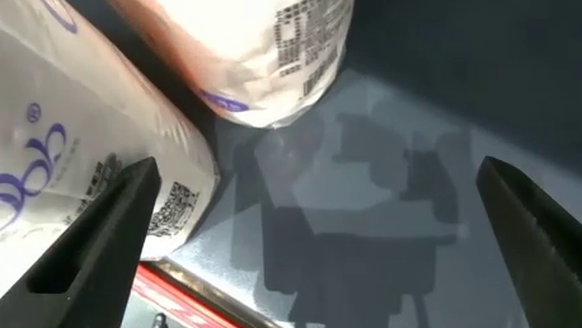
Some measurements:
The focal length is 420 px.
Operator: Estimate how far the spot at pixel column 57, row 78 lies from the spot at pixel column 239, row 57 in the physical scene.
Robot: Close to 7 cm.
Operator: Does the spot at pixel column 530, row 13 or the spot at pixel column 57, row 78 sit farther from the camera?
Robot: I'd go with the spot at pixel column 530, row 13.
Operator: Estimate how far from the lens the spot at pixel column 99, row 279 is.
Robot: Close to 8 cm.
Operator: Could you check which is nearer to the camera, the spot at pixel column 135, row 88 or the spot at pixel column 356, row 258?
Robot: Pretty sure it's the spot at pixel column 135, row 88.
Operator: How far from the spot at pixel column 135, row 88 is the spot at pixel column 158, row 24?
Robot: roughly 3 cm
